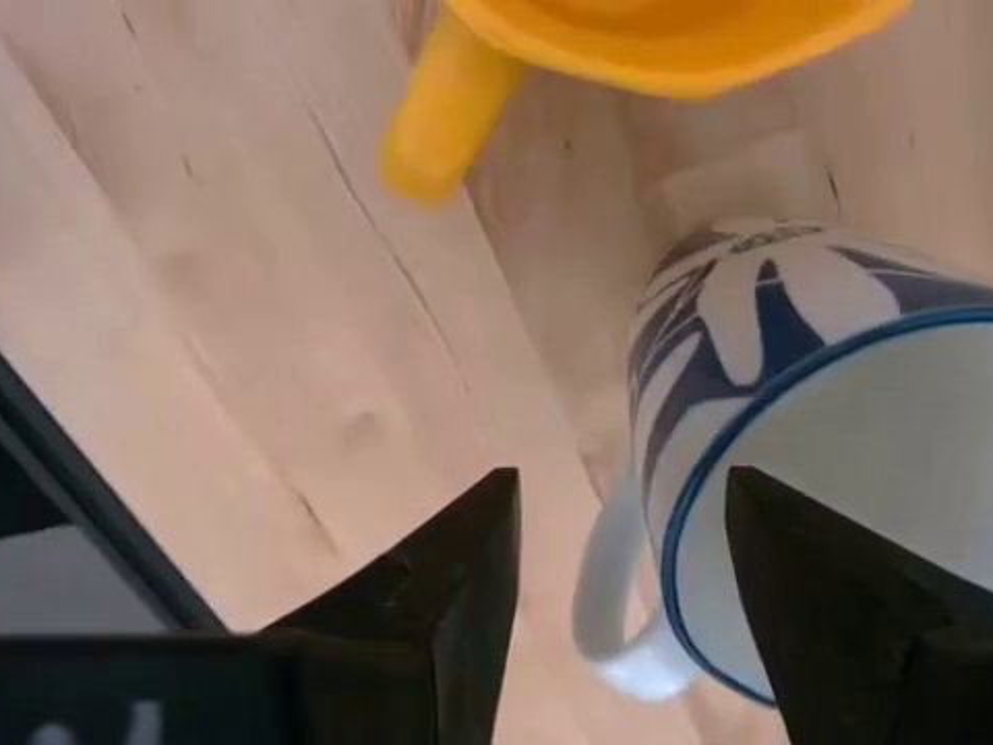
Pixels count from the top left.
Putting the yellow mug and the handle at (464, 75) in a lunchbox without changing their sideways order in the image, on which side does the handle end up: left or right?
left

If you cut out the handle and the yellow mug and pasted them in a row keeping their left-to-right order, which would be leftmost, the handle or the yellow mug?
the handle

